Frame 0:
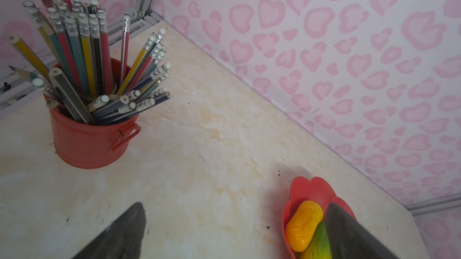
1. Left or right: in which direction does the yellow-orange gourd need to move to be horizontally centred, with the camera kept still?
left
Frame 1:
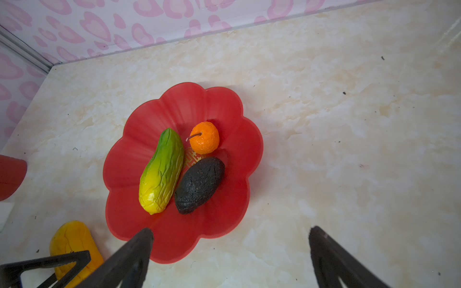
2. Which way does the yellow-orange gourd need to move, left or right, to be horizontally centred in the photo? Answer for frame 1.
right
